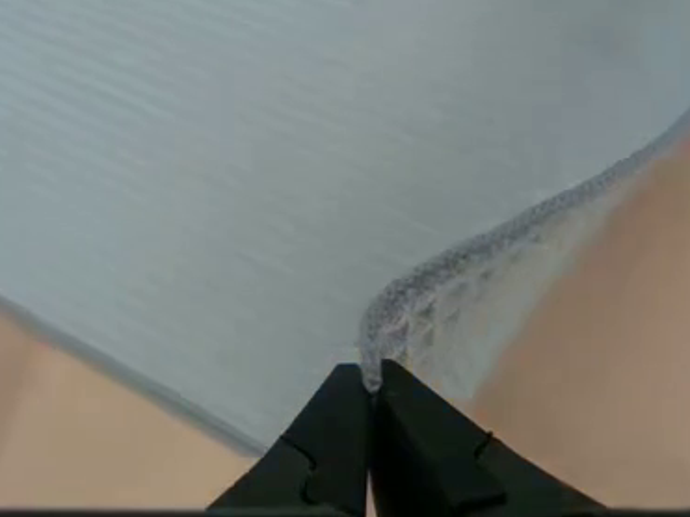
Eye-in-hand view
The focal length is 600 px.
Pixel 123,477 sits 20.2cm from the camera.
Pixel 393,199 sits 22.6cm from the camera.
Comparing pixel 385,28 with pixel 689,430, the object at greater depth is pixel 385,28.
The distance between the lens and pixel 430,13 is 24.6cm.
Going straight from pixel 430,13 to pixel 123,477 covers 21.0cm.
